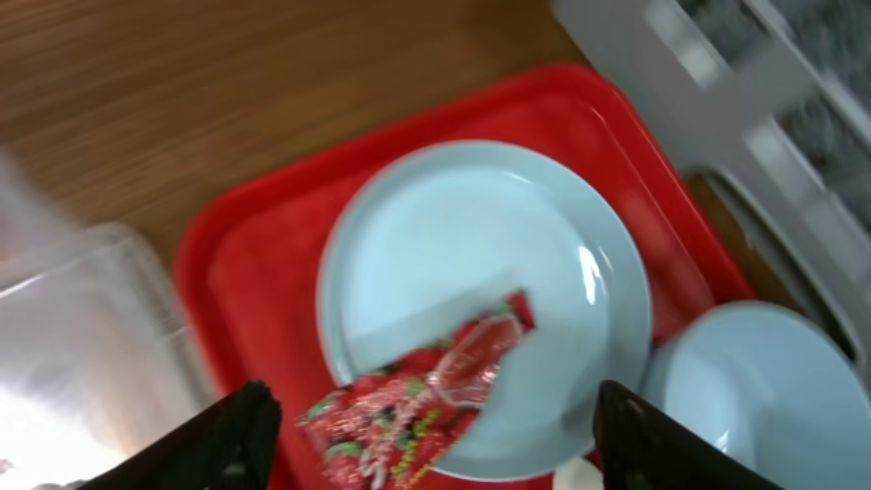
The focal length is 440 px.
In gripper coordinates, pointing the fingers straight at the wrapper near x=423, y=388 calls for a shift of 0.2 inches left and 3.4 inches down.
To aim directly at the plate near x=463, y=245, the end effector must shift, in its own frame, down.
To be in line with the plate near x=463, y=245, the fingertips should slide 0.7 inches right.
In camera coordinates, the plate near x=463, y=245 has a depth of 10.5 inches.
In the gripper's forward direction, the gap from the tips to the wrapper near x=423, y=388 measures 3.7 inches.
